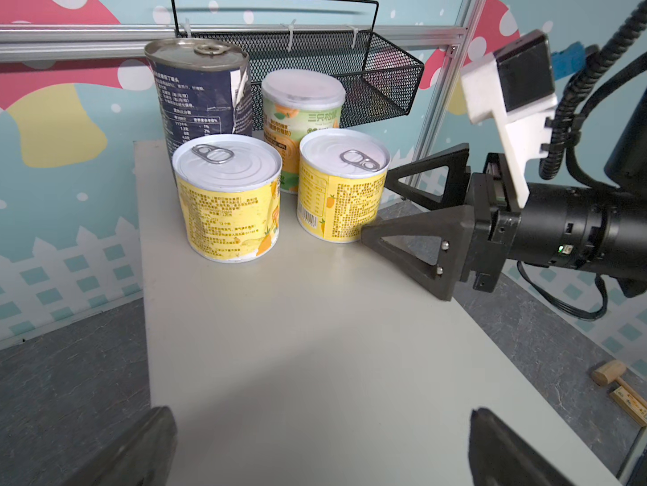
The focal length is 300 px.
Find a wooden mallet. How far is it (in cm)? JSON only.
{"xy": [609, 373], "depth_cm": 59.1}
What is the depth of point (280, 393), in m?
0.17
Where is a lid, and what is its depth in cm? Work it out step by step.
Pixel: (297, 89)
Endpoints: (261, 83), (345, 95)
Apparent span = sqrt((345 - 261)^2 + (95 - 83)^2) = 85 px
Physical span ≈ 7.4 cm
Distance from the camera = focal length * physical span / apparent span = 300 * 7.4 / 85 = 26.1 cm
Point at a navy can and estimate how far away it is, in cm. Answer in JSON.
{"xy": [199, 68], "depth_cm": 20.6}
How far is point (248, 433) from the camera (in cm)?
15.1
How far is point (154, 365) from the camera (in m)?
0.17
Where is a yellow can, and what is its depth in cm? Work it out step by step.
Pixel: (345, 159)
Endpoints: (341, 242), (346, 129)
Apparent span = sqrt((346 - 341)^2 + (242 - 129)^2) = 113 px
Physical span ≈ 9.5 cm
Distance from the camera = focal length * physical span / apparent span = 300 * 9.5 / 113 = 25.2 cm
